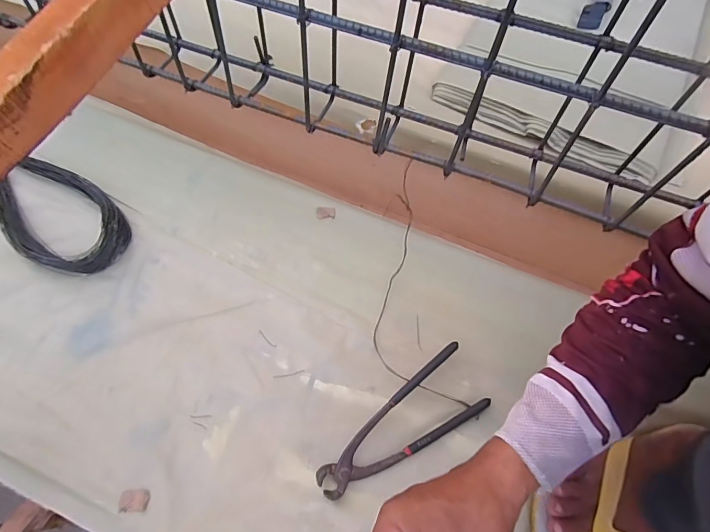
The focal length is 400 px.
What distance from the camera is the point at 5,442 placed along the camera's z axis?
1.489 ft

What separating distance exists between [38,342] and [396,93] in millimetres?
585

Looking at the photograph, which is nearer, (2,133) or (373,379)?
(2,133)

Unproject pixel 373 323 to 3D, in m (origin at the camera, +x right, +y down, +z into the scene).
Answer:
(0.024, 0.075, 0.525)

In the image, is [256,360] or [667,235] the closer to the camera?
[667,235]

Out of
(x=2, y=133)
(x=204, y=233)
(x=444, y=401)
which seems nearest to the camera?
(x=2, y=133)

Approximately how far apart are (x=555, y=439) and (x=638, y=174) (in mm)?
511

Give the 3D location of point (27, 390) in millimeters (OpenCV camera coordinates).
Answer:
(-383, 145, 471)

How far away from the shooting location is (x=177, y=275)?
549mm

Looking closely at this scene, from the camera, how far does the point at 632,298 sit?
32.1cm

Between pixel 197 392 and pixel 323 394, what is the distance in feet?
0.492

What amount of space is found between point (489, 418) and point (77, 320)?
20.70 inches

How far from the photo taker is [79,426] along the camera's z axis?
456 mm

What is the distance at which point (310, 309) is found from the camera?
541 mm

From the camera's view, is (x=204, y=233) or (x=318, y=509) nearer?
(x=318, y=509)

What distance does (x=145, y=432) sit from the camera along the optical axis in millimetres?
461

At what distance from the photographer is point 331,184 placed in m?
0.883

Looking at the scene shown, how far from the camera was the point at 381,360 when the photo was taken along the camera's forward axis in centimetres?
50.7

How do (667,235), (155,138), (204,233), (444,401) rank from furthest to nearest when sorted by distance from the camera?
(155,138) → (204,233) → (444,401) → (667,235)

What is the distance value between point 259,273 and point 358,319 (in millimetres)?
152

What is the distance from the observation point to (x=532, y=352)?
51.0 centimetres

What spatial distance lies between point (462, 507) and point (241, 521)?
0.884 feet

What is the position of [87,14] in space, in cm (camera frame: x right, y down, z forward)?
(-25.0, -23.5, 37.6)
